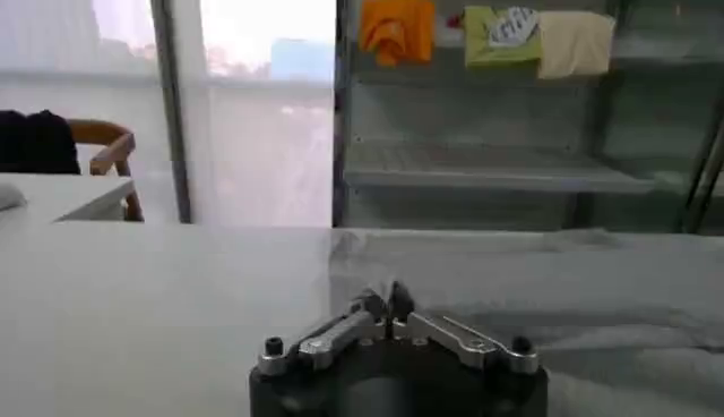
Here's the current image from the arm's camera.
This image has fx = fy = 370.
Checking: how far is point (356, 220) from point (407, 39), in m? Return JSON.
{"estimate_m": 0.719}
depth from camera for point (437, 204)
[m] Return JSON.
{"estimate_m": 1.429}
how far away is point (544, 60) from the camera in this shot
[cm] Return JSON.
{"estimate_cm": 92.8}
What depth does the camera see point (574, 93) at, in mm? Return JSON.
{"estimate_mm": 1327}
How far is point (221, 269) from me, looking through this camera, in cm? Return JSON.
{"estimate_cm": 38.9}
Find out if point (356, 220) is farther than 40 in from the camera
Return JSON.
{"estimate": true}
